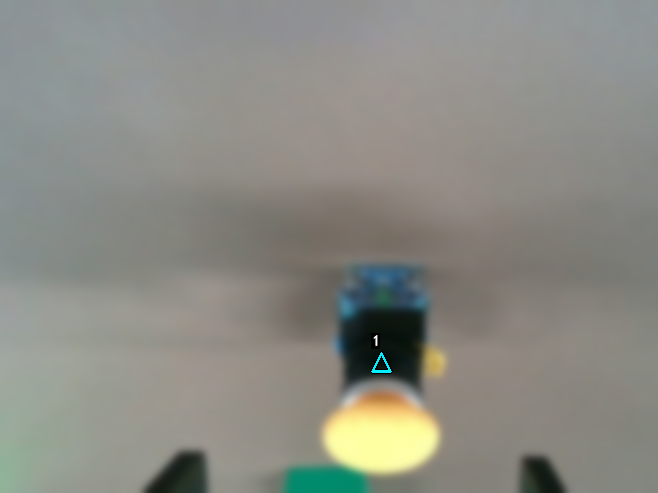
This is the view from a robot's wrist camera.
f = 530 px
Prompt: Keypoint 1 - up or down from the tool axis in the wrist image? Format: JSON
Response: {"estimate": "up"}

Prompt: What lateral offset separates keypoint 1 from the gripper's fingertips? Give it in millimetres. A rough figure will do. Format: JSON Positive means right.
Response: {"right_mm": 5}

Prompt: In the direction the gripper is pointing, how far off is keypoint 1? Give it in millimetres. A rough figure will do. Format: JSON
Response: {"estimate_mm": 26}

